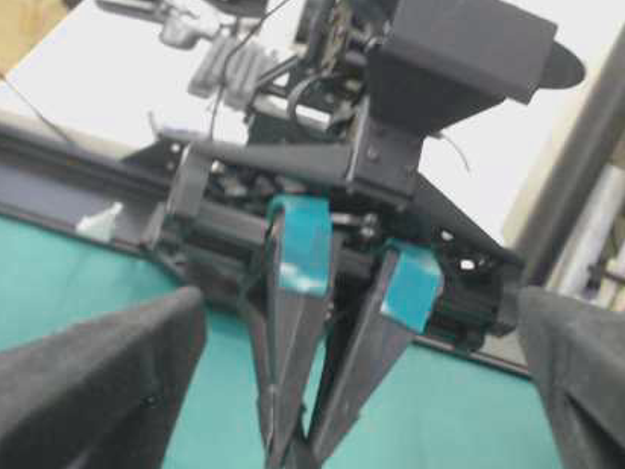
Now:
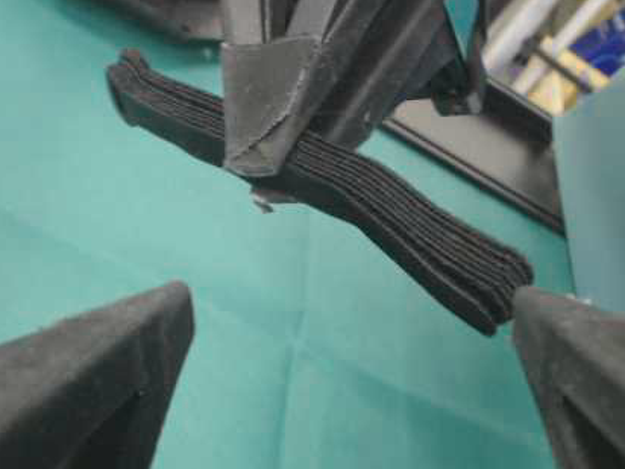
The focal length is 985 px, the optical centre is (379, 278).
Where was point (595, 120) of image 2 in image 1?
out of view
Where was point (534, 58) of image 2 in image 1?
[604, 280]
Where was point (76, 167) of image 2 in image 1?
[241, 430]
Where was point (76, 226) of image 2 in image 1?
out of view
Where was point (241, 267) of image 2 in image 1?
out of view
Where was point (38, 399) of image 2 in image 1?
on the gripper
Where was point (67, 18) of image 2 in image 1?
[211, 329]
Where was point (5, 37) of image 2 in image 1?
hidden
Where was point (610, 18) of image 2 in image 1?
out of view
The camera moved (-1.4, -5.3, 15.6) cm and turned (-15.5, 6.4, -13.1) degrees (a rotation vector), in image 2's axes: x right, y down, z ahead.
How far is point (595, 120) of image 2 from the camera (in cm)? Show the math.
Same point in image 1: out of view, so can't triangulate
Depth by eye ~ 85.0 cm
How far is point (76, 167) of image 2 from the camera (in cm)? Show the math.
Same point in image 1: (241, 430)
Lens distortion: small
Without the rotation = (241, 430) rotated by (15.5, -6.4, 13.1) degrees = (126, 115)
Disparity in y = 115 - 167 = -52 px
Pixels from centre = 115 - 278 = -163 px
Depth = (focal length * move down - pixels from centre * move ahead) / disparity = (985 * (-5.3) - (-163) * 15.6) / (-52) = (-5220.5 - (-2542.8)) / (-52) = -2677.7 / (-52) = 51.5 cm
